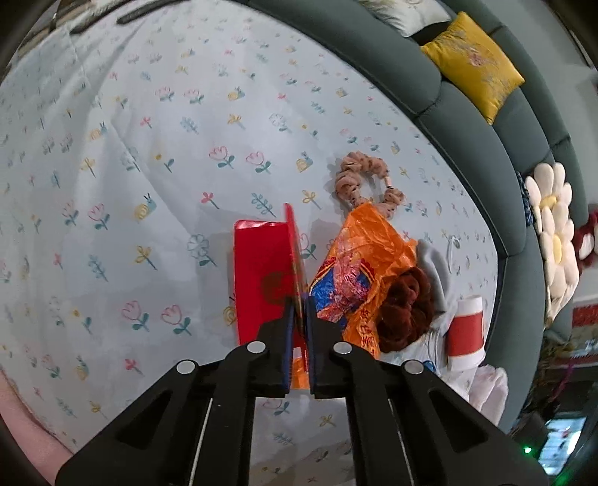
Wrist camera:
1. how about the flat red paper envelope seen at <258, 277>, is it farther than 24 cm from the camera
no
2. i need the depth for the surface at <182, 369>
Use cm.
approx. 6.2 cm
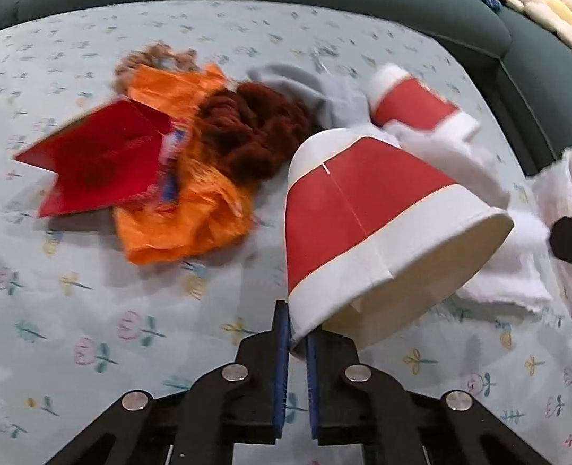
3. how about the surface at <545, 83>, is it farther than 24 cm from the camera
yes
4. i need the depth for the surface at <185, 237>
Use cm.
approx. 15.7 cm
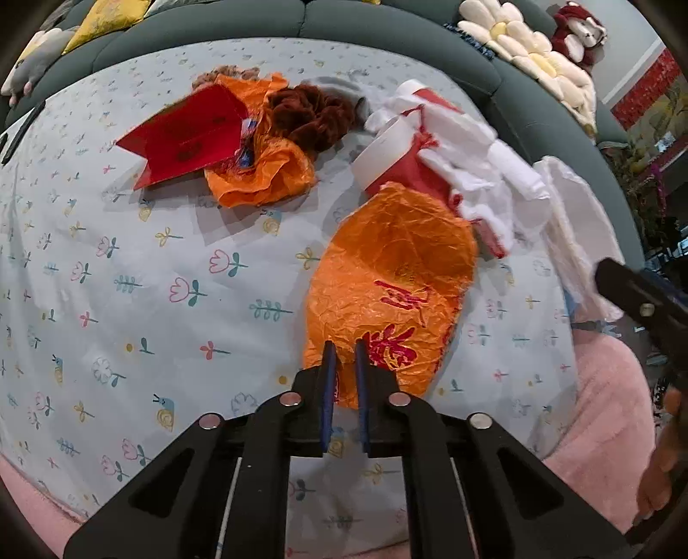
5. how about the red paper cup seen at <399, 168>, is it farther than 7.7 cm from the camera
yes
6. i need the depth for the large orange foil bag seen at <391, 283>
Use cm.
approx. 14.5 cm
